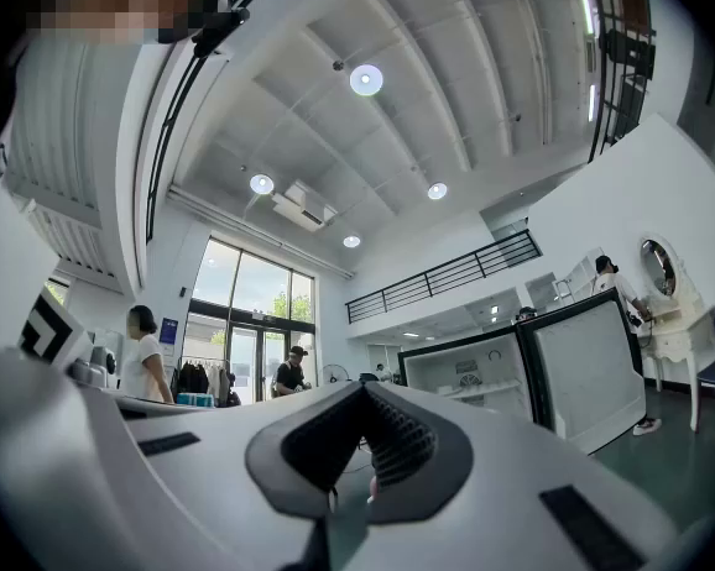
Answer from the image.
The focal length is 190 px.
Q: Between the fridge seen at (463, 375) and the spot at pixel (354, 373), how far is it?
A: About 18.5 ft, straight-line.
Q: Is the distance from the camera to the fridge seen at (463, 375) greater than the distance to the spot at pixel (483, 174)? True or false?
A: false
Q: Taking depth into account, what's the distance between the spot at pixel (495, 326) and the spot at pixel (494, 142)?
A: Approximately 18.6 ft.
